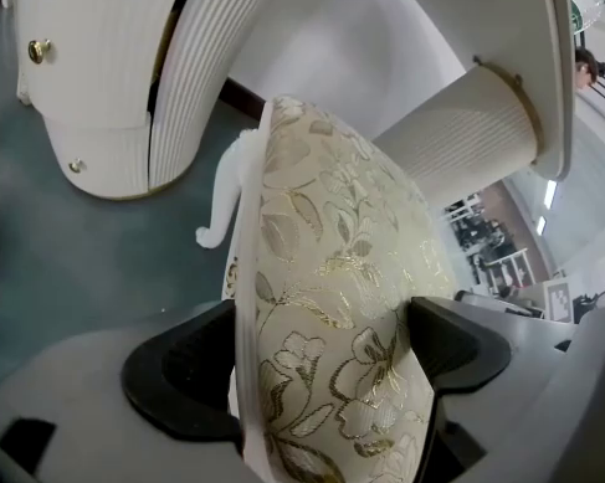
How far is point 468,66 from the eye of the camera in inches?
11.90

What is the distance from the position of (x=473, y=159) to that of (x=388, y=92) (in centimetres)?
40.1

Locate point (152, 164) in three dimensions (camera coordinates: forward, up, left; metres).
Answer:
(0.253, 0.117, 0.253)

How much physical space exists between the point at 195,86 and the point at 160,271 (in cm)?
33.2

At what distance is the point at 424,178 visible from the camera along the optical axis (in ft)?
1.15

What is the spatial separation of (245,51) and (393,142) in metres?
0.52

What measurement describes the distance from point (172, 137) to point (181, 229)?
0.684 feet

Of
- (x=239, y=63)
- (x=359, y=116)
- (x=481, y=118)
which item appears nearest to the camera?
(x=481, y=118)

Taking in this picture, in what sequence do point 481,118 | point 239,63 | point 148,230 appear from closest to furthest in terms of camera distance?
point 481,118 → point 148,230 → point 239,63

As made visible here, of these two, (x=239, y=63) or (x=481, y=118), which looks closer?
(x=481, y=118)

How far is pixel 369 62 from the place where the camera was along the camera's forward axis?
38.7cm

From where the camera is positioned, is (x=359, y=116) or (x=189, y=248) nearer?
(x=189, y=248)

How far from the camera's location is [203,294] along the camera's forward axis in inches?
14.81

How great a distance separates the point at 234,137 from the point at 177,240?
1.259 feet

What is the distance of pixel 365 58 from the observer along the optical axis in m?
0.38

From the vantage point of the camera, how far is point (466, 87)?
0.22 m

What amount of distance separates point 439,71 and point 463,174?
0.41m

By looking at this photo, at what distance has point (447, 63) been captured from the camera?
0.32m

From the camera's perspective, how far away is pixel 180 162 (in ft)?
1.09

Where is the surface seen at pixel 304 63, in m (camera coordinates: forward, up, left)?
(0.416, 0.534, 0.005)

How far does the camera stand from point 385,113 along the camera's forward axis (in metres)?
0.55

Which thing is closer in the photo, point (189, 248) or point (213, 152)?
point (189, 248)

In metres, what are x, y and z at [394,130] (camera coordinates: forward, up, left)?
(0.372, 0.266, -0.223)
